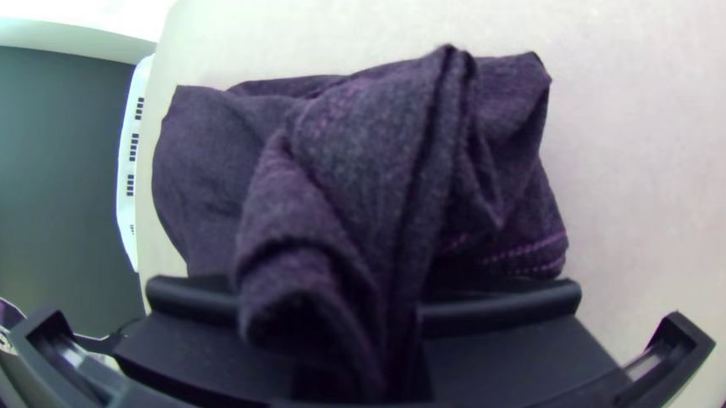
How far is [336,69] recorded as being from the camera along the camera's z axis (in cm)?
14.3

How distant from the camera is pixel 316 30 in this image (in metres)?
0.151

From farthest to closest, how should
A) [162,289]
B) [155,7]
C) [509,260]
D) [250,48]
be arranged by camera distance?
[155,7]
[250,48]
[509,260]
[162,289]

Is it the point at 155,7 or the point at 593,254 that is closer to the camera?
the point at 593,254

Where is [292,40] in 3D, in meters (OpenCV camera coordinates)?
(-0.048, -0.106, 0.164)

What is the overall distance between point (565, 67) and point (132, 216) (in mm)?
1121

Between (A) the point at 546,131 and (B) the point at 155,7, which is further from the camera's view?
(B) the point at 155,7

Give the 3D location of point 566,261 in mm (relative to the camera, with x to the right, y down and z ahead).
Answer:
(75, 24, 87)

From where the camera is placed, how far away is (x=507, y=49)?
0.303ft

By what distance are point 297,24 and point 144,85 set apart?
927 mm

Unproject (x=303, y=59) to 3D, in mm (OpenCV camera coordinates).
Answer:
(-37, -87, 158)

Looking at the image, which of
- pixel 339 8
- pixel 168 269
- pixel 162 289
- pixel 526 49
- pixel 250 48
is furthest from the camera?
pixel 168 269

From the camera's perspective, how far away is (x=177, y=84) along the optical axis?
30.7cm

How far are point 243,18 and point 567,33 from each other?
0.251 metres

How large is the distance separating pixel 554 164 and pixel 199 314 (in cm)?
11.3

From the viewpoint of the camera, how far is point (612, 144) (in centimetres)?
7.3

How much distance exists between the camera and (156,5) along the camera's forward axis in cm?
48.2

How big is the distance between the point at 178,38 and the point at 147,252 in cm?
40.0

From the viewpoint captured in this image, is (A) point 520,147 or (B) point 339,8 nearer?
(A) point 520,147

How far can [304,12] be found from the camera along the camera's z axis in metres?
0.157

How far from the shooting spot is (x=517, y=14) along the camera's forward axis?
0.087m

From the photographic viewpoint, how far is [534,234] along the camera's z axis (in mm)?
64

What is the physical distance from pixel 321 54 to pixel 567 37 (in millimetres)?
130
